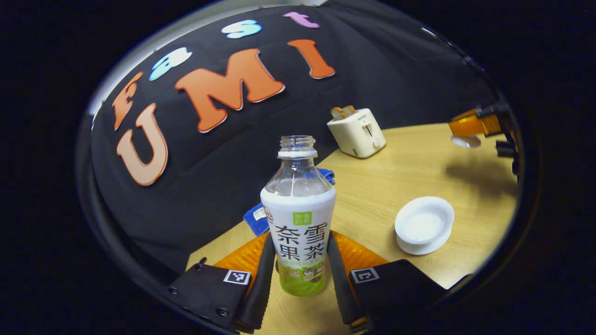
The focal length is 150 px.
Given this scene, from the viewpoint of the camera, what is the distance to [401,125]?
64.3 cm

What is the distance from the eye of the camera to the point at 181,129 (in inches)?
16.67

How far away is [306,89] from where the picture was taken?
52.7 cm

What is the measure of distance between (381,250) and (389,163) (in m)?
0.275

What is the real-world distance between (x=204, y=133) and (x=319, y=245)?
0.563 metres

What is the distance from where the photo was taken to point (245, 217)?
539mm

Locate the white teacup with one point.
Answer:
(423,224)

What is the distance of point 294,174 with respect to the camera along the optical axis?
4.35 inches

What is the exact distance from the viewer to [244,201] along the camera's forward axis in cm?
57.6

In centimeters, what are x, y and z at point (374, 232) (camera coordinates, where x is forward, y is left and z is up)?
(21.0, -12.9, -12.0)

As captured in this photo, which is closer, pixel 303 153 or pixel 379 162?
pixel 303 153

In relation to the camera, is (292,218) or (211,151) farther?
(211,151)

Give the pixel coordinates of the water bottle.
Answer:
(298, 218)

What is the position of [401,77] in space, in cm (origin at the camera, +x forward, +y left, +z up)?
(50.8, -56.9, 57.9)

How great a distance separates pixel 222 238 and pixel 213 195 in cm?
21.5

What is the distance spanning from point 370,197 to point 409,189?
93mm

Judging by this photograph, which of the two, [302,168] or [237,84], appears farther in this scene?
[237,84]

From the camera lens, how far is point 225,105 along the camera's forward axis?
0.471 meters

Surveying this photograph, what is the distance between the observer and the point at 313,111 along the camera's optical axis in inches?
22.52
